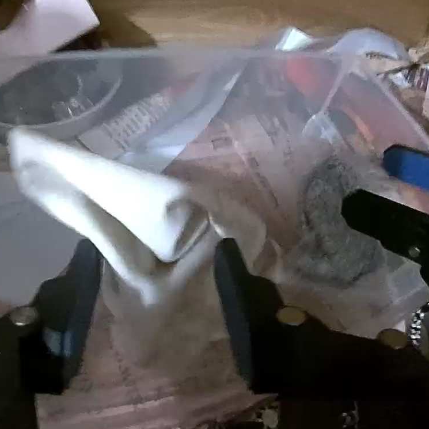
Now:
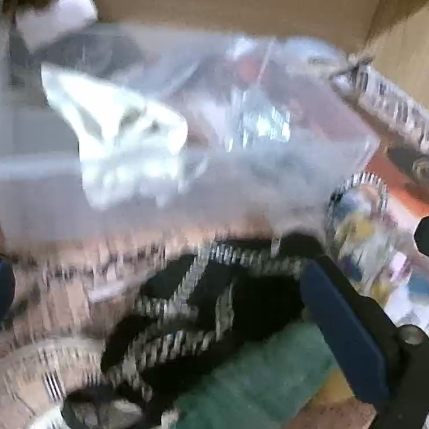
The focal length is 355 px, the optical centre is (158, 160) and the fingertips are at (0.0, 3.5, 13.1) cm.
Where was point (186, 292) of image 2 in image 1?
out of view
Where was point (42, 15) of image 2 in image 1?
[12, 30]
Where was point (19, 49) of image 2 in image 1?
out of view
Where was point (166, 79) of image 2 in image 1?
[200, 102]
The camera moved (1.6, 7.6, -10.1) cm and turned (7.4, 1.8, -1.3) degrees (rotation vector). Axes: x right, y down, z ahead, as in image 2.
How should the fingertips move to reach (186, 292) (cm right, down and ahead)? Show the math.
In image 1: out of view, so can't triangulate
Depth by eye ≈ 17.9 cm
Right of the camera ≈ 1.5 cm
Down from the camera ≈ 7.0 cm
From the fingertips = (right, down, depth) - fingertips = (1.5, 7.0, 17.9) - (0.0, 3.5, 13.1) = (1.5, 3.5, 4.8) cm
Between the fingers? no
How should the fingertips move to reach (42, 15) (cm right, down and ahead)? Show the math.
In image 1: (12, 30)
Lens distortion: too large to triangulate
Depth by eye ≈ 28.7 cm
Right of the camera ≈ -10.4 cm
Down from the camera ≈ -13.0 cm
From the fingertips = (right, down, depth) - fingertips = (-10.4, -13.0, 28.7) - (0.0, 3.5, 13.1) = (-10.4, -16.5, 15.6) cm
Between the fingers? no
